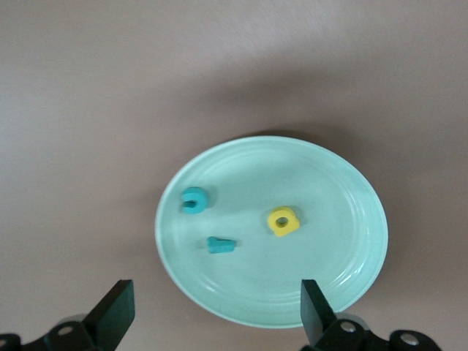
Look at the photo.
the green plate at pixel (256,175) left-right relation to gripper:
right
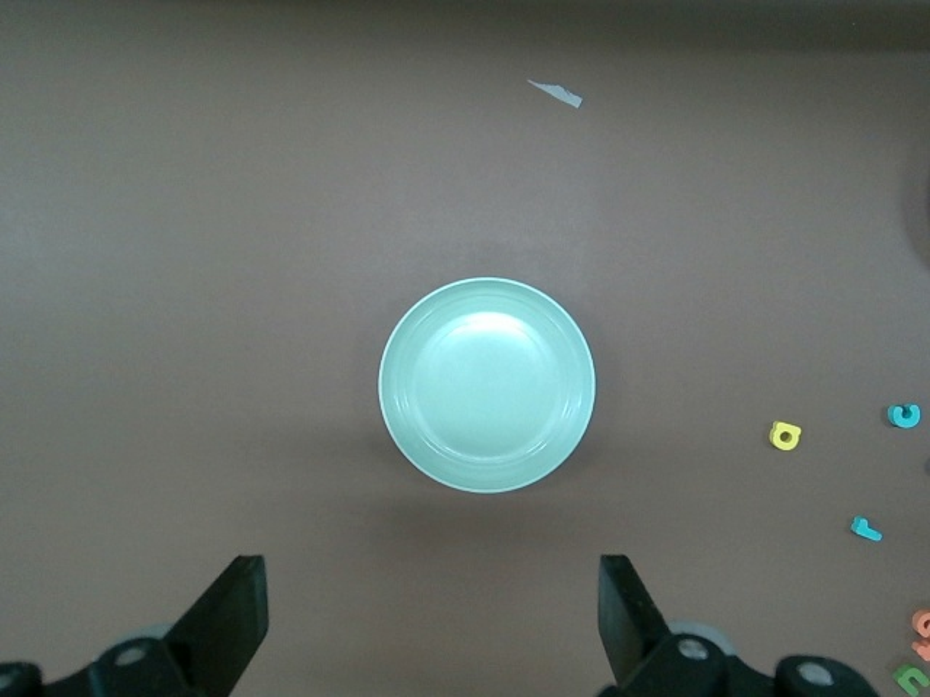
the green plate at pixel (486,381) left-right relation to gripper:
right
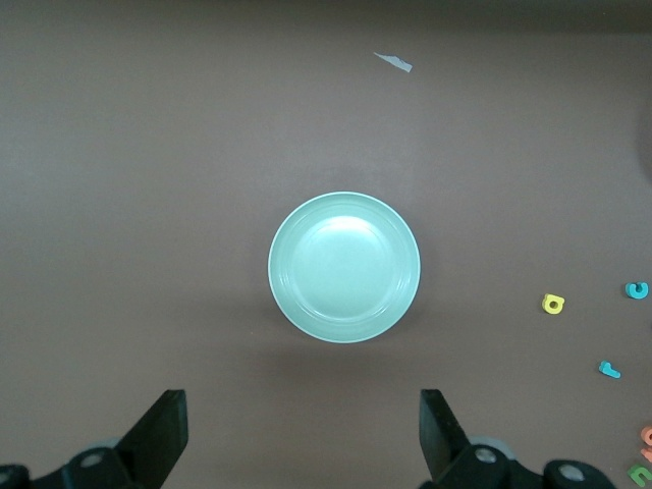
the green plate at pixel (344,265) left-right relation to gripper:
right
